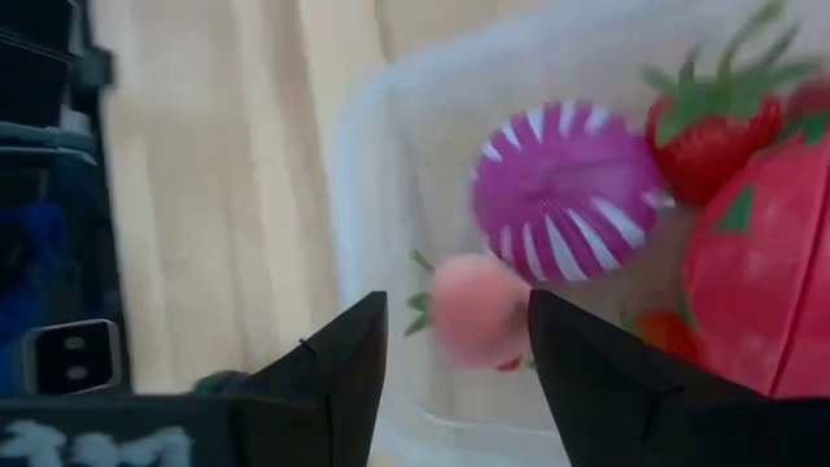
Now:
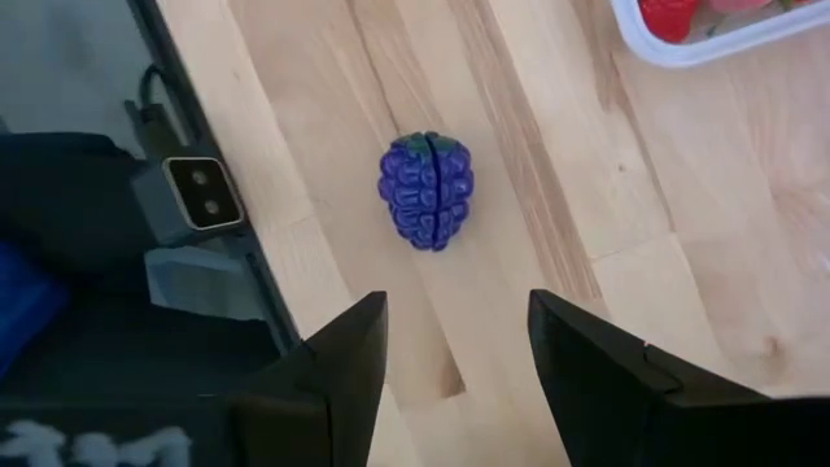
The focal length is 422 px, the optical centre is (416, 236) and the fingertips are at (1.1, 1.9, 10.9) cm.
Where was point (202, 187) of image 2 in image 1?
[74, 352]
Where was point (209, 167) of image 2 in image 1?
[93, 331]
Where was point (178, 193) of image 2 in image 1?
[32, 364]
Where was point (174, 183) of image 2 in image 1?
[33, 353]
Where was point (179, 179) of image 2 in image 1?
[43, 348]
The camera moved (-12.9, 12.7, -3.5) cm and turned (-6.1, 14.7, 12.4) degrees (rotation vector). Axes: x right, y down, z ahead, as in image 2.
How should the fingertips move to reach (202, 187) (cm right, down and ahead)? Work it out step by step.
In image 1: (74, 352)
Lens distortion: small
Corrected for the turn = (74, 352) rotated by (6.1, -14.7, -12.4) degrees = (-95, 432)
Shift in x = -95 − 202 = -297 px
Pixels from centre = -95 − 416 = -511 px
Depth = (focal length × move right − pixels from centre × move ahead) ÷ shift = (422 × (-12.9) − (-511) × (-3.5)) ÷ (-297) = (-5443.8 − 1788.5) ÷ (-297) = -7232.3 ÷ (-297) = 24.4 cm
Right of the camera = (x − centre x) × depth ÷ focal length = (202 − 416) × 24.4 ÷ 422 = -12.4 cm
Down from the camera = (y − centre y) × depth ÷ focal length = (187 − 236) × 24.4 ÷ 422 = -2.8 cm
From the fingertips = (right, down, depth) − fingertips = (-12.4, -2.8, 24.4) − (1.1, 1.9, 10.9) = (-13.5, -4.7, 13.5) cm
Between the fingers? no
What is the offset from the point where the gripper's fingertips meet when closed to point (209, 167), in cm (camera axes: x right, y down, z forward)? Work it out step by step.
In image 1: (93, 331)
Lens distortion: small
Corrected for the turn = (93, 331) rotated by (6.1, -14.7, -12.4) degrees = (-75, 400)
Shift in x = -75 − 209 = -284 px
Pixels from centre = -75 − 416 = -491 px
Depth = (focal length × move right − pixels from centre × move ahead) ÷ shift = (422 × (-12.9) − (-491) × (-3.5)) ÷ (-284) = (-5443.8 − 1718.5) ÷ (-284) = -7162.3 ÷ (-284) = 25.2 cm
Right of the camera = (x − centre x) × depth ÷ focal length = (209 − 416) × 25.2 ÷ 422 = -12.4 cm
Down from the camera = (y − centre y) × depth ÷ focal length = (167 − 236) × 25.2 ÷ 422 = -4.1 cm
From the fingertips = (right, down, depth) − fingertips = (-12.4, -4.1, 25.2) − (1.1, 1.9, 10.9) = (-13.5, -6.0, 14.3) cm
Between the fingers? no
